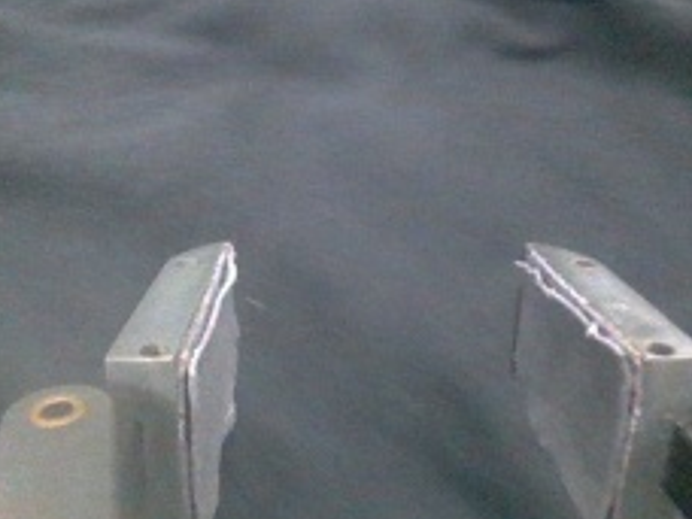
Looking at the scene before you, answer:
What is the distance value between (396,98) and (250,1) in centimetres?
6.0

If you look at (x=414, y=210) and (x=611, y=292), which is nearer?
(x=611, y=292)

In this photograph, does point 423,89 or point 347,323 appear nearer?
point 347,323

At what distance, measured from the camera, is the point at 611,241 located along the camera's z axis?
183 millimetres

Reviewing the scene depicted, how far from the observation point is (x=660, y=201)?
18.7cm

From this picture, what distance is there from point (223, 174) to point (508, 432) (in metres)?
0.103

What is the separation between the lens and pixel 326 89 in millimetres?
203

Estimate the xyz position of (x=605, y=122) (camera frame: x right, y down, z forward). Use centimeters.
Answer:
(7.8, -4.1, 20.0)

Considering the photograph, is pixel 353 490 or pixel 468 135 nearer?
pixel 353 490

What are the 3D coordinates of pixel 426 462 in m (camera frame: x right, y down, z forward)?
(0.019, 0.047, 0.155)

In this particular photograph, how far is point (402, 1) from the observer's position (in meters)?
0.217

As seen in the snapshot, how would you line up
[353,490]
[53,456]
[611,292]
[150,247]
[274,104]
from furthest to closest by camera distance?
[274,104] > [150,247] > [353,490] > [611,292] > [53,456]

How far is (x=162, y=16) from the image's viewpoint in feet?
0.706

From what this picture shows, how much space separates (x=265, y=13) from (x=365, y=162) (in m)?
0.065

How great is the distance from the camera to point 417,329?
168mm

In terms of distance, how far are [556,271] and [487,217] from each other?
95mm

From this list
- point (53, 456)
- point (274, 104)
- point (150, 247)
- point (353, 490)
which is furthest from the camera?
point (274, 104)

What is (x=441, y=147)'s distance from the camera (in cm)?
19.5

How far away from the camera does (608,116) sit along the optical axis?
0.201 metres

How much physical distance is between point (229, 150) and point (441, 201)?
63 mm

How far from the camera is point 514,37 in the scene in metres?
0.212

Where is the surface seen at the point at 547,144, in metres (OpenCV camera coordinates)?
(0.060, -0.034, 0.198)

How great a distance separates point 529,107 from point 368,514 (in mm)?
128
